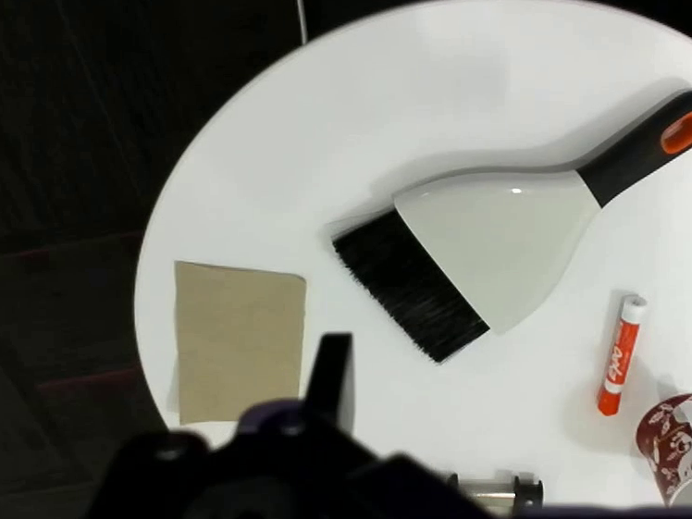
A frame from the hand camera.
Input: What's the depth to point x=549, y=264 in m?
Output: 0.50
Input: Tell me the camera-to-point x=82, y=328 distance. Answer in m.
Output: 1.48
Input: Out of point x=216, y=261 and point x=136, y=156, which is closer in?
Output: point x=216, y=261
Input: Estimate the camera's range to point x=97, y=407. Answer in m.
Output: 1.59
